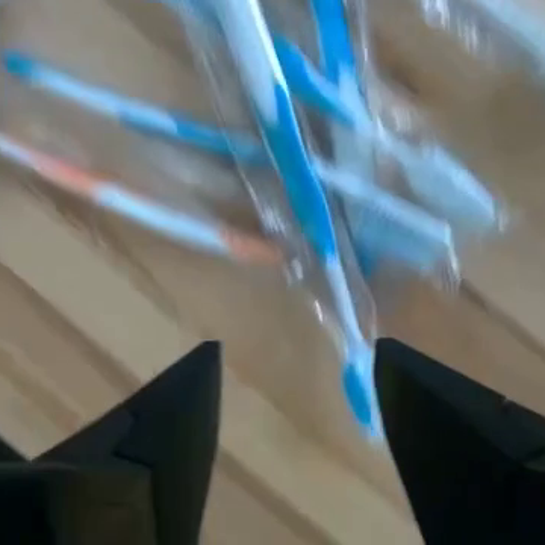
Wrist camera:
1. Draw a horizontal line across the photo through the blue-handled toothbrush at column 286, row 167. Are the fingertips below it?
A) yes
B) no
A)
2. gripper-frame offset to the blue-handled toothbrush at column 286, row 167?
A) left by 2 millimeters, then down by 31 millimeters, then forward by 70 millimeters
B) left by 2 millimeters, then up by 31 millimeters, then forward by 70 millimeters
B)
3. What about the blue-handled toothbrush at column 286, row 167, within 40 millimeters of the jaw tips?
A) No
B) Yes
A)
